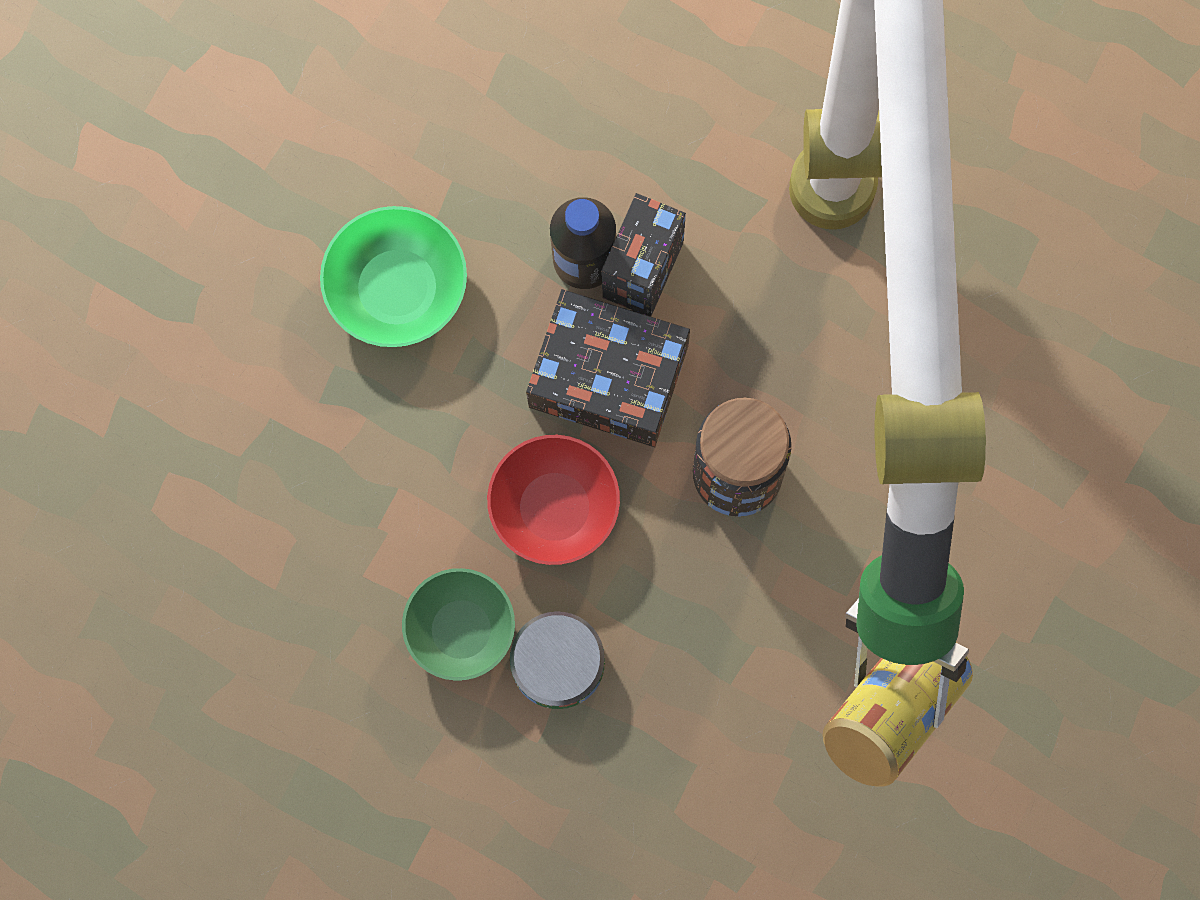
Could you estimate how far the spot at pixel (524, 667) is from the camera, in metres? Answer in a sentence.
Answer: I'd say 2.04 m.
Looking at this photo, what's the depth of the can at (888, 720), in metres? Answer in a sentence.
Answer: It's roughly 1.70 m from the lens.
Report the depth value at the bowl at (458, 624). Report lengths in metres. Answer in a sentence.
Answer: It's about 2.08 m away.
